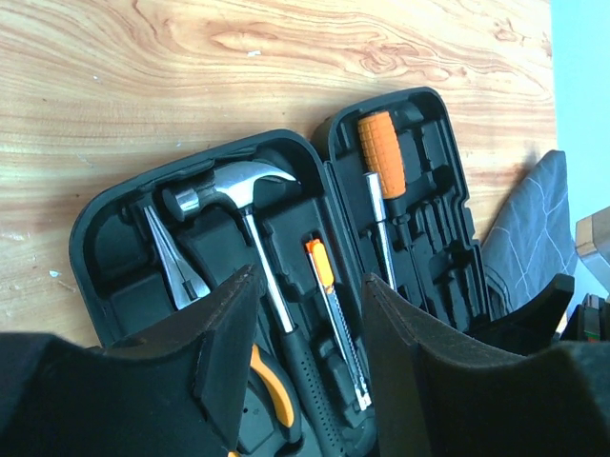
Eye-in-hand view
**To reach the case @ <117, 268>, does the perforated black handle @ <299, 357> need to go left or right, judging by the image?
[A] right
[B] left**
[B] left

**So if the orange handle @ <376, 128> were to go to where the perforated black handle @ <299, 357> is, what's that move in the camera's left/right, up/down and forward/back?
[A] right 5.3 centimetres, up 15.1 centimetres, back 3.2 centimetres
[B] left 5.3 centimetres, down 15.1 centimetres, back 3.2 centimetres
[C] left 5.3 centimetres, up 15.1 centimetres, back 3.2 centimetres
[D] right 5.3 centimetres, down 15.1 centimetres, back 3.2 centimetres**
[B] left 5.3 centimetres, down 15.1 centimetres, back 3.2 centimetres

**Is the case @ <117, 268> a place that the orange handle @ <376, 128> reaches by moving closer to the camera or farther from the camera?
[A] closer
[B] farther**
[A] closer

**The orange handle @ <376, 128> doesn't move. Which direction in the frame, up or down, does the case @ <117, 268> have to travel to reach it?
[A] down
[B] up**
[B] up

